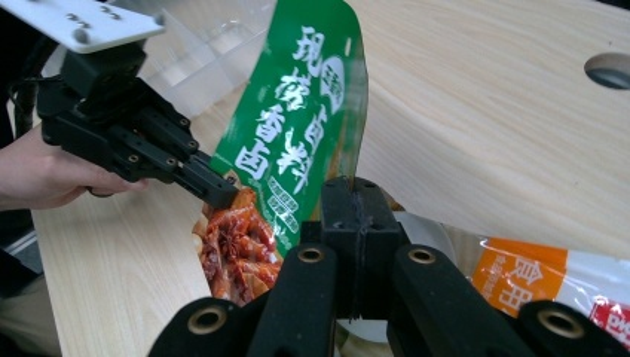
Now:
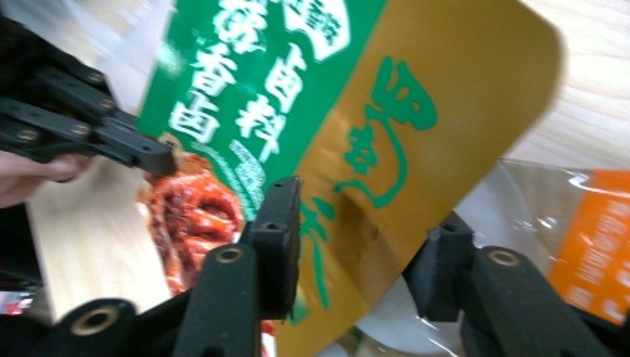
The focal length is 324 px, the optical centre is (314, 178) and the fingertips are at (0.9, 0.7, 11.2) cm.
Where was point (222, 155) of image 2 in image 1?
[263, 189]
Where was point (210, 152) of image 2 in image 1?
[258, 186]
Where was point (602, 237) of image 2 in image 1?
[492, 275]
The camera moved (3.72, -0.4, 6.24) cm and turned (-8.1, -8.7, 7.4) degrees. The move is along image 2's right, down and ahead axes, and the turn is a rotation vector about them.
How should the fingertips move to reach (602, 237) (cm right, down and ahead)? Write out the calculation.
Same point in image 1: (492, 275)
Lens distortion: small
With the camera's turn undone = (492, 275) rotated by (8.1, 8.7, -7.4) degrees = (565, 206)
Disparity in x = 565 - 602 = -37 px
Pixels from centre = 565 - 314 = 251 px
Depth = (focal length * move right - pixels from centre * move ahead) / disparity = (324 * 3.72 - 251 * 6.24) / (-37) = (1205.28 - 1566.24) / (-37) = -360.96 / (-37) = 9.8 cm
Right of the camera = (x - centre x) * depth / focal length = (602 - 314) * 9.8 / 324 = 8.7 cm
Down from the camera = (y - centre y) * depth / focal length = (237 - 178) * 9.8 / 324 = 1.8 cm
Offset = (right, down, depth) - fingertips = (8.7, 1.8, 9.8) - (0.9, 0.7, 11.2) = (7.8, 1.1, -1.4) cm
Between the fingers? no
